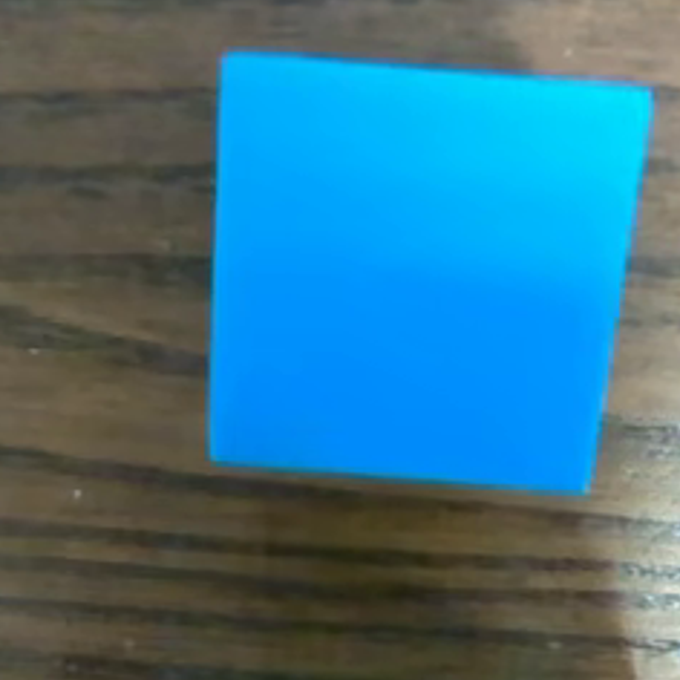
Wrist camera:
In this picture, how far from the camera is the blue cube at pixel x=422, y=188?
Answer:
roughly 5.7 centimeters
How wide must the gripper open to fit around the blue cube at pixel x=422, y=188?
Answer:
roughly 2.5 centimeters
